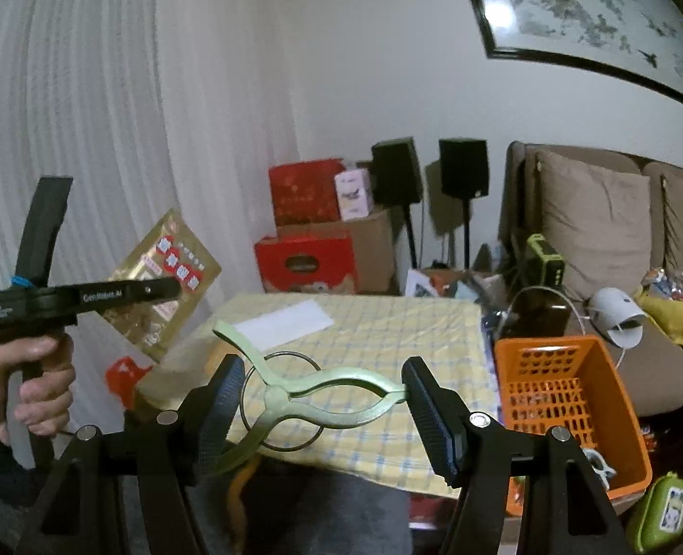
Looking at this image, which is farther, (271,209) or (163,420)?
(271,209)

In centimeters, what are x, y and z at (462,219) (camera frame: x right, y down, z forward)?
(53.7, -25.7, 122.6)

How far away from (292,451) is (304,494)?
58 mm

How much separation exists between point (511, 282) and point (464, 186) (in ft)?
1.272

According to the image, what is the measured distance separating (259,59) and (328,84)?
35.2 cm

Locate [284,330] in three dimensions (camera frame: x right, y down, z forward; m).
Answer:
(-0.108, 0.101, 0.559)

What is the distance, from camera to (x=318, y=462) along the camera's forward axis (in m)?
0.293

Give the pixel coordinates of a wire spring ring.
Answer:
(311,360)

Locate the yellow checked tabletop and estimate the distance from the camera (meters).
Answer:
(378,328), 0.544 meters

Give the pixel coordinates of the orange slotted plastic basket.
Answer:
(621,395)

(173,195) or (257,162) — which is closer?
(173,195)

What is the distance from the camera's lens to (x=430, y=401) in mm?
86

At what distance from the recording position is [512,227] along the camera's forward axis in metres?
1.086

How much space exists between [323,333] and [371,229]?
0.495 metres

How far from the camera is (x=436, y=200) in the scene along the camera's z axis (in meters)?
1.231

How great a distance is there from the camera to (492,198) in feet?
3.752

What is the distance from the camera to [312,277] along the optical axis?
97.6 cm

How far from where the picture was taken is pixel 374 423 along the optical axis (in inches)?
13.63

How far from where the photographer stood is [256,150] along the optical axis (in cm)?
91.1

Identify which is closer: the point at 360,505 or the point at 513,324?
the point at 360,505
